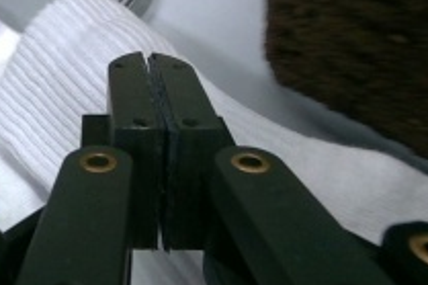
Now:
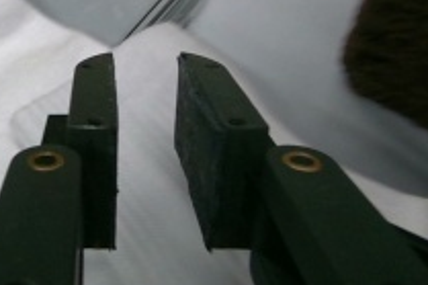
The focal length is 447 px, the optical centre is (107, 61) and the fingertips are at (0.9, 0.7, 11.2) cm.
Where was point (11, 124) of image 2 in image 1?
out of view
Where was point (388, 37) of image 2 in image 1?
[292, 33]
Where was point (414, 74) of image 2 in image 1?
[317, 64]
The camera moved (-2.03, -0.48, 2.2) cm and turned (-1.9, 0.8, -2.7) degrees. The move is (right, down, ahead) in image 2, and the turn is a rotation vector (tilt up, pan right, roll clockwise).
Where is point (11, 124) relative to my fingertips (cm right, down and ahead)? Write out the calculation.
In image 1: out of view, so can't triangulate
Estimated depth ≈ 15.4 cm
Right of the camera = (x - centre x) × depth / focal length = (11 - 107) × 15.4 / 447 = -3.3 cm
Down from the camera = (y - centre y) × depth / focal length = (124 - 61) × 15.4 / 447 = 2.2 cm
From the fingertips = (right, down, depth) - fingertips = (-3.3, 2.2, 15.4) - (0.9, 0.7, 11.2) = (-4.2, 1.5, 4.2) cm
Between the fingers? no
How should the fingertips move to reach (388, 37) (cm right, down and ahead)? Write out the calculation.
In image 1: (292, 33)
Lens distortion: small
Corrected for the turn = (292, 33) rotated by (1.9, -0.8, 2.7) degrees = (287, 27)
Parallax in x = 287 - 388 = -101 px
Pixels from centre = 287 - 107 = 180 px
Depth = (focal length × move right - pixels from centre × move ahead) / parallax = (447 × (-2.03) - 180 × 2.2) / (-101) = (-907.41 - 396) / (-101) = -1303.41 / (-101) = 12.9 cm
Right of the camera = (x - centre x) × depth / focal length = (388 - 107) × 12.9 / 447 = 8.1 cm
Down from the camera = (y - centre y) × depth / focal length = (37 - 61) × 12.9 / 447 = -0.7 cm
From the fingertips = (right, down, depth) - fingertips = (8.1, -0.7, 12.9) - (0.9, 0.7, 11.2) = (7.2, -1.4, 1.7) cm
Between the fingers? no
